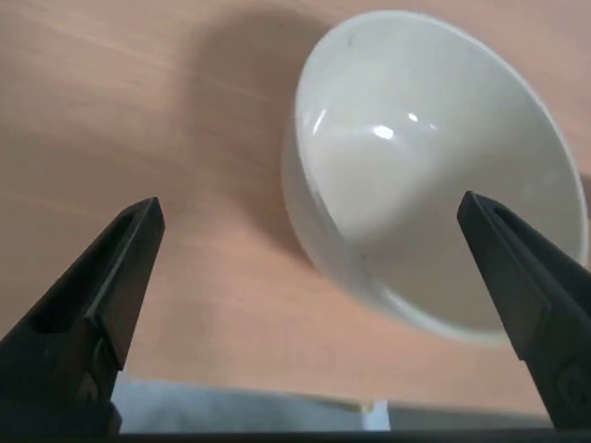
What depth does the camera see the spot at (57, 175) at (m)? 0.146
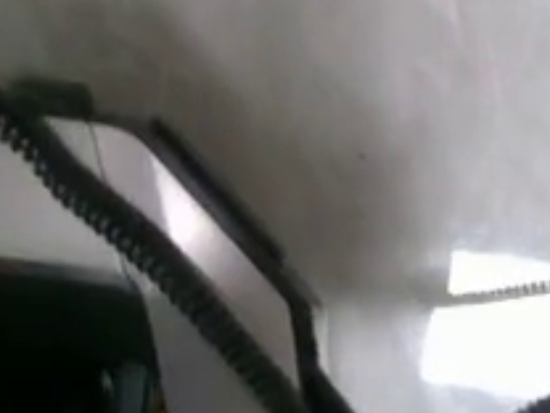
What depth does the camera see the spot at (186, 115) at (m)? 0.738
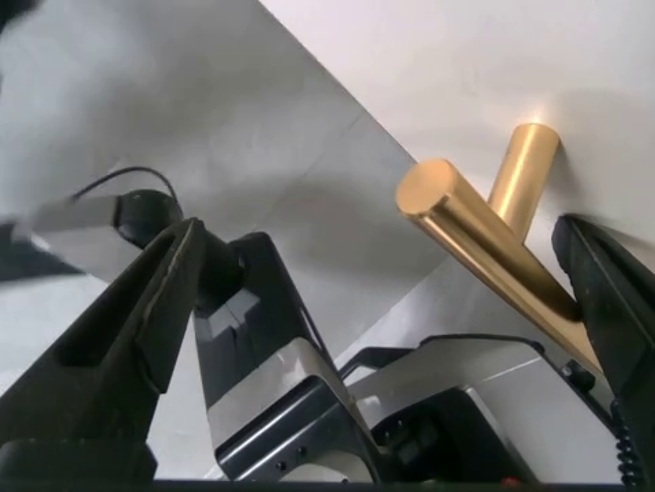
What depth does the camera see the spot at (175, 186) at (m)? 0.734
